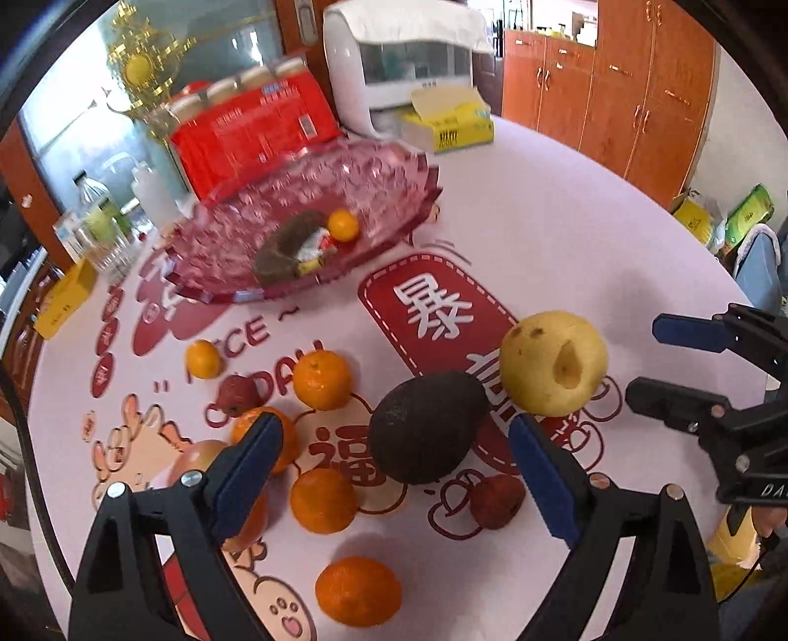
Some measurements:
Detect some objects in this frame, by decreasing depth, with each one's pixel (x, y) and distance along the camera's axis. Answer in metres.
yellow tissue box: [444, 118]; 0.389 m
red gift box: [291, 113]; 0.388 m
pink glass fruit plate: [391, 190]; 0.293 m
dark avocado: [275, 261]; 0.228 m
red apple: [237, 394]; 0.190 m
yellow pear: [552, 363]; 0.153 m
dark avocado: [421, 431]; 0.143 m
red apple: [494, 501]; 0.136 m

